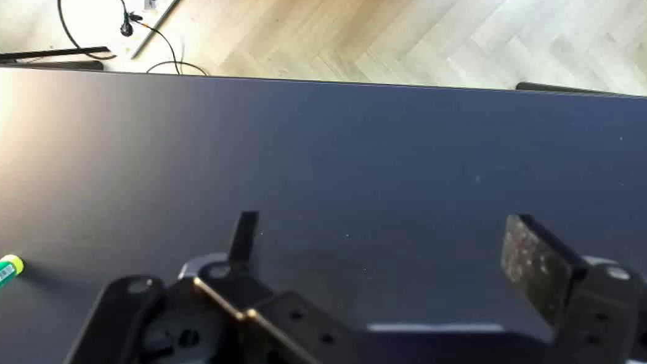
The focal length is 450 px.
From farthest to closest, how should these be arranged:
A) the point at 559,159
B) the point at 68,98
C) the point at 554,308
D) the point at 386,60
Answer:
the point at 386,60 → the point at 559,159 → the point at 68,98 → the point at 554,308

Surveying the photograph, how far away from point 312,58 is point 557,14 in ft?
2.406

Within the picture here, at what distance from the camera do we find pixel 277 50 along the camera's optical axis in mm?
1387

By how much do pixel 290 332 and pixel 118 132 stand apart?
58.1 cm

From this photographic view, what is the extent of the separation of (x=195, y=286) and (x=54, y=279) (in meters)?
0.652

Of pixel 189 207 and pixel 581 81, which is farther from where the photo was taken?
pixel 581 81

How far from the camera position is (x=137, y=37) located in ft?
4.341

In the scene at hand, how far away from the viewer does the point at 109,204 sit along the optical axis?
61.7 cm

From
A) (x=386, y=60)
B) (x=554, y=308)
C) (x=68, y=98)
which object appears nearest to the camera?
(x=554, y=308)

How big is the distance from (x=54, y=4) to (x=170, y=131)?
1001 mm

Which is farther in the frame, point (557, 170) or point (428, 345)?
point (557, 170)

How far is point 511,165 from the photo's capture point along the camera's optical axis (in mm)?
631

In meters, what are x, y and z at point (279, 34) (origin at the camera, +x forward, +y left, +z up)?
(1.376, 0.136, 0.454)

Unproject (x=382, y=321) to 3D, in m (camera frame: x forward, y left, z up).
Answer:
(0.685, -0.087, -0.209)

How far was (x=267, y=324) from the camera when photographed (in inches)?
3.48

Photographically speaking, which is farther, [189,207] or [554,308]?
[189,207]

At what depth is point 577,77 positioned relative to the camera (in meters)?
1.419

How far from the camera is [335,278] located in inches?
26.06

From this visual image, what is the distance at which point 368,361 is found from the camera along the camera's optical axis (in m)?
0.077

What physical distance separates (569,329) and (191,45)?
1.432 meters

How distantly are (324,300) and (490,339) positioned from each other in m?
0.592

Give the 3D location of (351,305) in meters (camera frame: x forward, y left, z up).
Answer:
(0.675, -0.041, -0.184)

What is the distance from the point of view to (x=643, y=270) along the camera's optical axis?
0.677 meters
